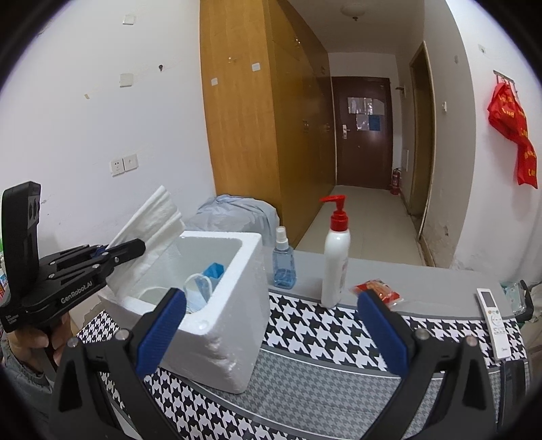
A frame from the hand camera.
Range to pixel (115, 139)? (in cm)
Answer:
Somewhere near 82.1 centimetres.
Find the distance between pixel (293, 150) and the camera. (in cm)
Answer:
I'd estimate 158.2 centimetres.
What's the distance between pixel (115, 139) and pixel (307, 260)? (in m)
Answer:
That's roughly 1.153 metres.
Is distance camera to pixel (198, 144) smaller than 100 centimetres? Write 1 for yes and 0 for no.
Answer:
0
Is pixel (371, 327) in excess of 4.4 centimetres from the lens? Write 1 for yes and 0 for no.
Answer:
1
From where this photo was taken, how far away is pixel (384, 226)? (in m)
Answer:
Somewhere near 2.133 metres.
